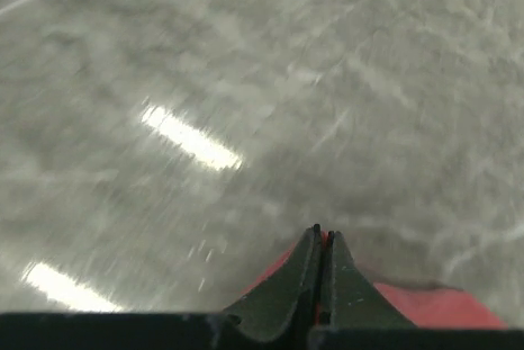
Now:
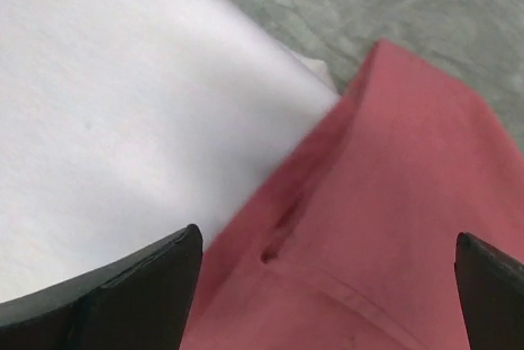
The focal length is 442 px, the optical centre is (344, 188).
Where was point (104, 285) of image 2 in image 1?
on the gripper
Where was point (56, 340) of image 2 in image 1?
on the gripper
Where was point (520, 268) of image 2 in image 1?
on the gripper
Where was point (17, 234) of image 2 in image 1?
out of view
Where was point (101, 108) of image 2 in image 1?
out of view
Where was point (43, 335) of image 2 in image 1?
on the gripper
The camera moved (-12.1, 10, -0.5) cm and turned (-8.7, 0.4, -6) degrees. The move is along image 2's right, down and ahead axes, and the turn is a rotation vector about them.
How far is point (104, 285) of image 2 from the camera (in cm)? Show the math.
Match in image 1: it moves with the camera, so can't triangulate
Depth ≈ 9.4 cm
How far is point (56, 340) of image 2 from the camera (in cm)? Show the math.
Match in image 1: it moves with the camera, so can't triangulate
Depth ≈ 7.6 cm
